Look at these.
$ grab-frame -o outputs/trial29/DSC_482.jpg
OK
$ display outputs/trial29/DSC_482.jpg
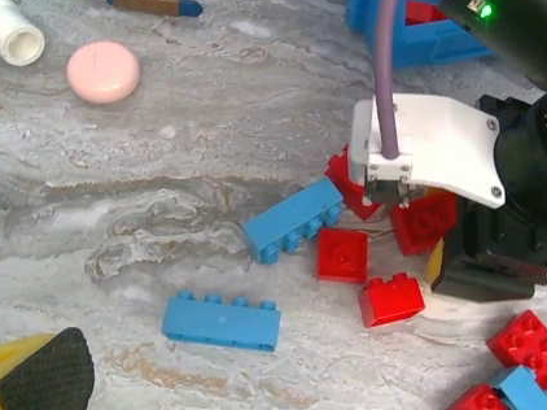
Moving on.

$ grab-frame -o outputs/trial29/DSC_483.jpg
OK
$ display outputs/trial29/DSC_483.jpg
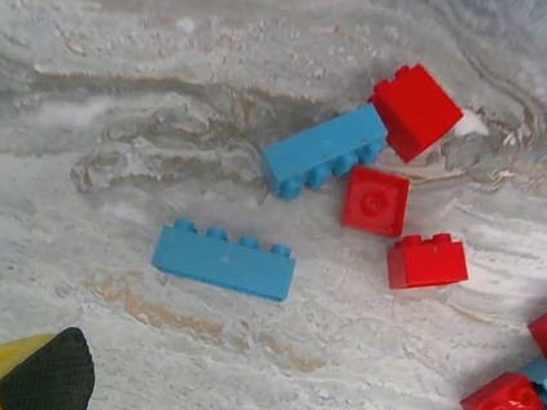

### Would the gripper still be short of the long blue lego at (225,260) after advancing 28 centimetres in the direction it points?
no

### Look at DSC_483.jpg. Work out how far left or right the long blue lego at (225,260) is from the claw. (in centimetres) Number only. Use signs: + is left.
+5.0

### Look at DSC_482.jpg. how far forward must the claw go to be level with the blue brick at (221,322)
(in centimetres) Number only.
15.0

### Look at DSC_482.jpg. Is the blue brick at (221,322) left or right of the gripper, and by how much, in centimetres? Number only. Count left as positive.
+6.2

